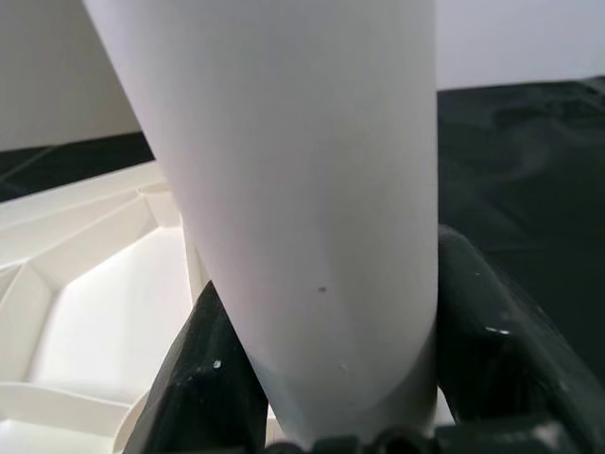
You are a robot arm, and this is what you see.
For this image, determine the depth of the point at (224, 313). Reply in plain English.
Answer: It's 6.8 cm away.
For this image, determine the depth of the point at (451, 321). Reply in plain English.
Answer: It's 6.1 cm away.
For this image, determine the depth of the point at (491, 277). Reply in plain English.
Answer: It's 6.4 cm away.
For this image, determine the depth of the point at (430, 379). Reply in plain English.
Answer: It's 6.8 cm away.
For this image, determine the depth of the point at (132, 191). Reply in plain English.
Answer: It's 33.8 cm away.
